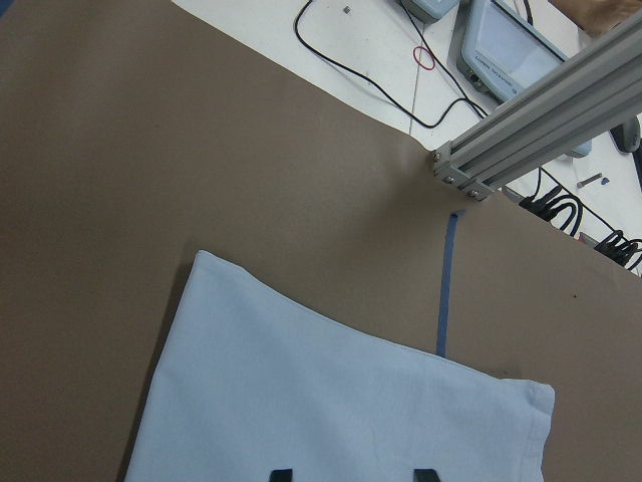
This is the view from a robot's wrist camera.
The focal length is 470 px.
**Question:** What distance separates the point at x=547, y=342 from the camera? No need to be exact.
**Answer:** roughly 47cm

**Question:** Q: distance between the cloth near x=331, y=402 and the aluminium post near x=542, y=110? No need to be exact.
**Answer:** roughly 28cm

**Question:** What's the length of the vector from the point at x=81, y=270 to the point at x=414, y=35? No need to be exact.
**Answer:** roughly 63cm

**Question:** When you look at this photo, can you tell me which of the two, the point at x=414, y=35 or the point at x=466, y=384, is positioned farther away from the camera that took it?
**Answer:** the point at x=414, y=35

